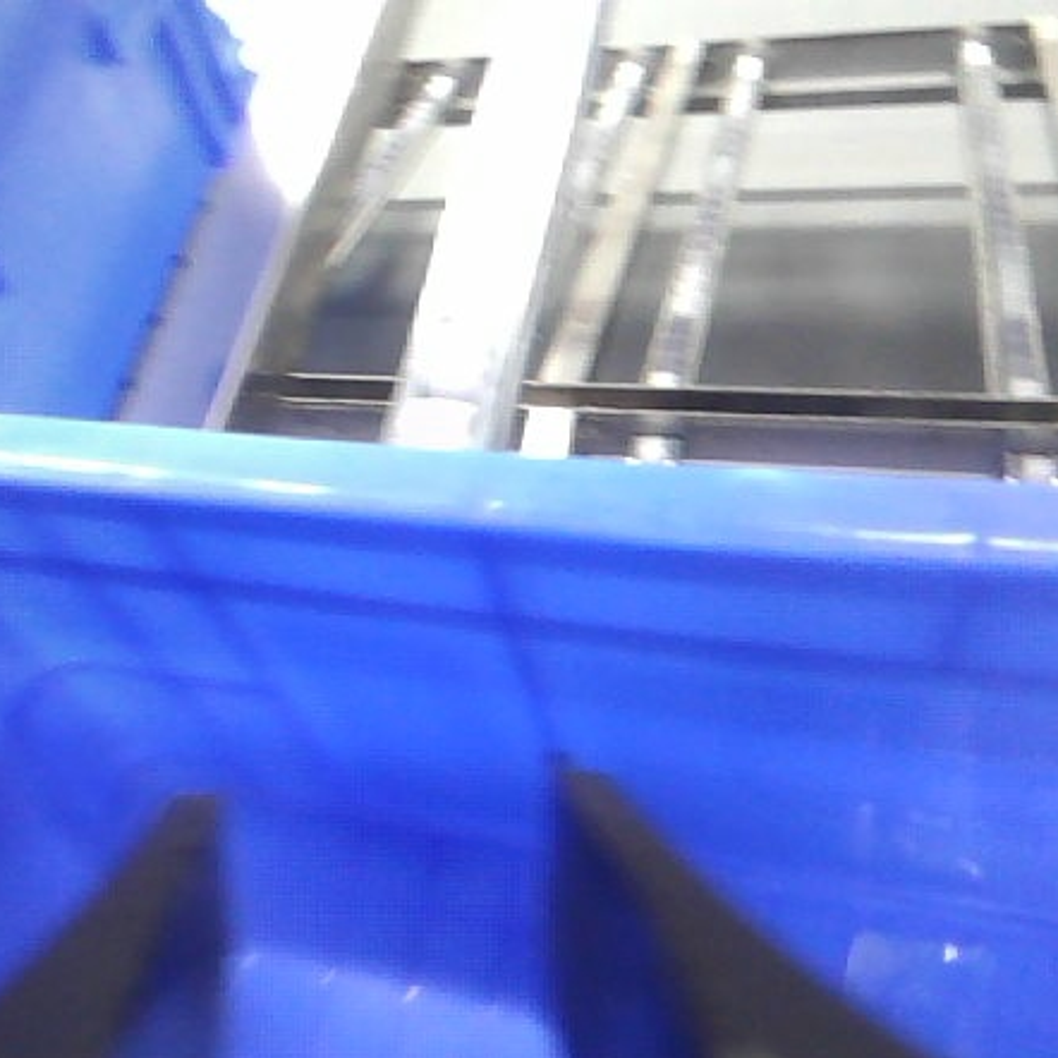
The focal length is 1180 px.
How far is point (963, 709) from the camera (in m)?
0.203
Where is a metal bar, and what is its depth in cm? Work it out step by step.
Pixel: (503, 216)
Edge pixels: (446, 208), (560, 236)
Size in the image = √((560 − 446)² + (236 − 208)²) = 117 px
Physical size ≈ 4.9 cm
Depth = focal length × physical size / size in the image = 1180 × 4.9 / 117 = 49.4 cm
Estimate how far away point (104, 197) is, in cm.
41.8
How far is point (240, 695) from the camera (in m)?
0.283
